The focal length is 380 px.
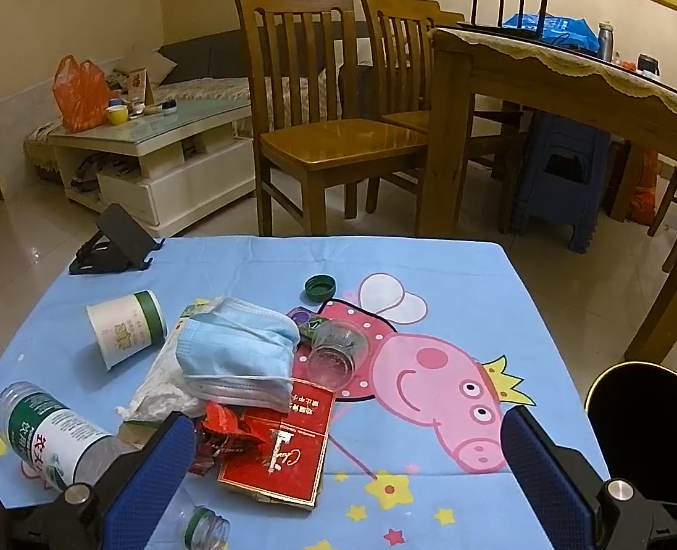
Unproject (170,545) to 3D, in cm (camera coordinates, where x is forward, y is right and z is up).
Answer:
(19.1, -11.7, -18.2)

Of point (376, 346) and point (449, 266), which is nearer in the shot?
point (376, 346)

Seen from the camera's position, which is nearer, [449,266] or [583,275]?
[449,266]

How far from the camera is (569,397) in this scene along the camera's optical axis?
11.53 inches

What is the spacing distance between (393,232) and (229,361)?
1.242 meters

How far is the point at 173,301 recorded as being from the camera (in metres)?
0.408

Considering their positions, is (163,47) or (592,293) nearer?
(592,293)

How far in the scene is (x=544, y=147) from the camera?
1253mm

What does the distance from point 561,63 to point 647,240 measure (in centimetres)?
149.4

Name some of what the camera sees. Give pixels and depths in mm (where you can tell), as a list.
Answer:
- black round bin [660, 438]: 341 mm
- dining table [589, 87]: 597 mm
- green cap [320, 285]: 410 mm
- red cigarette box [280, 457]: 232 mm
- small clear jar [339, 352]
- red wrapper [228, 429]: 217 mm

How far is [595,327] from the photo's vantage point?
3.341 feet

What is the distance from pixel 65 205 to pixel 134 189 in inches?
43.07

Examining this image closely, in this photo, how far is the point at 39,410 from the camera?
20.6 centimetres

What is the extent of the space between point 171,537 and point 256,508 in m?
0.067

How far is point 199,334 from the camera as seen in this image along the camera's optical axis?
0.847 feet

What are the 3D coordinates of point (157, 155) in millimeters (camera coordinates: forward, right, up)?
(1275, -685, 465)

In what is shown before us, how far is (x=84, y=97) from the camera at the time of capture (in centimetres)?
146.4

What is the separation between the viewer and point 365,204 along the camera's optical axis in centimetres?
158.7
